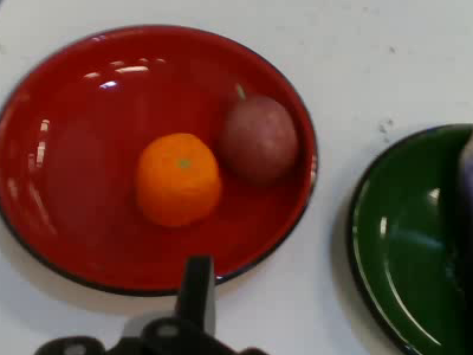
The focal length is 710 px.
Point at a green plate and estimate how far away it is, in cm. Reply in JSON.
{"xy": [397, 233], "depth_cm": 55.0}
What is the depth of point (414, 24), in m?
0.690
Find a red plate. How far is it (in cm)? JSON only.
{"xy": [62, 162], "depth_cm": 56.1}
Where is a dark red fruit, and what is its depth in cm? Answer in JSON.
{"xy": [260, 141], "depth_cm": 52.8}
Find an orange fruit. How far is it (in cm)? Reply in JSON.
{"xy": [176, 178], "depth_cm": 50.3}
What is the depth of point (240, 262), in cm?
49.4
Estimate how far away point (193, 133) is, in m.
0.590
